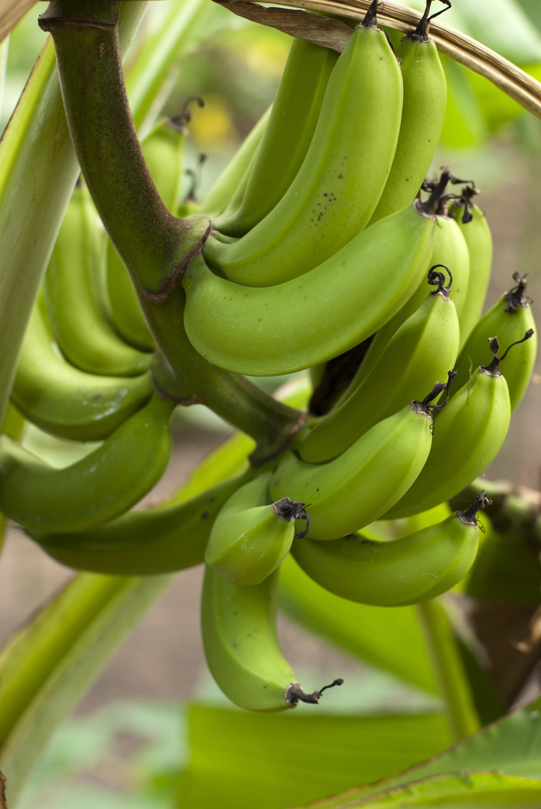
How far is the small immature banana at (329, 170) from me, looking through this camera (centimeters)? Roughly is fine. Approximately 40 centimetres
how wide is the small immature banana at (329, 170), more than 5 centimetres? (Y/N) N
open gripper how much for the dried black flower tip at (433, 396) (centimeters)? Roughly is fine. Approximately 1 centimetre
